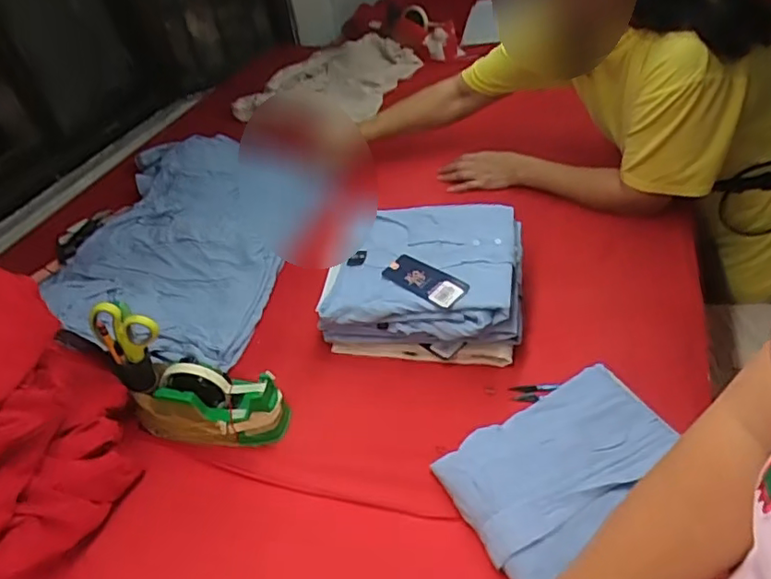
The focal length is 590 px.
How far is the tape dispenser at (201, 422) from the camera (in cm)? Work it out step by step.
Endpoints: (132, 396), (290, 414)
True span ≈ 19.1 cm
Span in pixels = √((290 − 132)² + (414 − 396)²) = 159 px
Depth = focal length × true span / span in pixels = 590 × 19.1 / 159 = 70.9 cm
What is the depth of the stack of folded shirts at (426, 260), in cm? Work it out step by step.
Endpoints: (316, 305), (521, 305)
True span ≈ 28.9 cm
Span in pixels = 521 − 316 = 205 px
Depth = focal length × true span / span in pixels = 590 × 28.9 / 205 = 83.2 cm
